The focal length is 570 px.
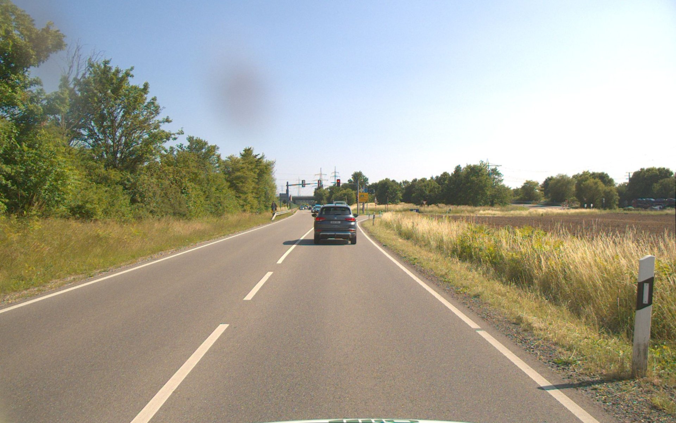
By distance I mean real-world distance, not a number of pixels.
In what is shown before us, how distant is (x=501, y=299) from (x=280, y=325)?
157 inches

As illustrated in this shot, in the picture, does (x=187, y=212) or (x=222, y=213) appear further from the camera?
(x=222, y=213)

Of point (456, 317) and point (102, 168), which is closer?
point (456, 317)

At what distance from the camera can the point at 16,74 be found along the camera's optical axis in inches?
676

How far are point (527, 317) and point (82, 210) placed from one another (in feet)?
58.6

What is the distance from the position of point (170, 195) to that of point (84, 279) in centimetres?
2091

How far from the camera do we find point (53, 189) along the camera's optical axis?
59.1ft

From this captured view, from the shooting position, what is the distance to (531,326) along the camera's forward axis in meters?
7.32

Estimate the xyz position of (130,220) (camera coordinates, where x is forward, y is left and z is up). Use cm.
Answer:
(2419, 909, -48)

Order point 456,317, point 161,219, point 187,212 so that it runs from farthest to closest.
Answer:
point 187,212 → point 161,219 → point 456,317

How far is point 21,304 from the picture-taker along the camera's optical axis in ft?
28.4

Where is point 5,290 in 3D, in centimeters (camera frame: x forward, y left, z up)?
(1021, 608, -141)

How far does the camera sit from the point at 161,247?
20.0 meters

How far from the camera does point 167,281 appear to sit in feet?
37.6

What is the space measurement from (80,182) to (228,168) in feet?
128

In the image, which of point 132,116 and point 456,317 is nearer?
point 456,317

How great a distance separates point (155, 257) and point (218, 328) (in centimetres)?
1076

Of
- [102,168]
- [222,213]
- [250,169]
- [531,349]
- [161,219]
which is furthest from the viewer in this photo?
[250,169]

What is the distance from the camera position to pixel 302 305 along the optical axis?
8.91 meters

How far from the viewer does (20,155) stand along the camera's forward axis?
1733 centimetres

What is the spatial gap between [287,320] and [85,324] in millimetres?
2591

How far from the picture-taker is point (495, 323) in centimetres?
760

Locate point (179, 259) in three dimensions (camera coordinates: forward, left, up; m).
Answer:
(16.04, 4.62, -1.38)
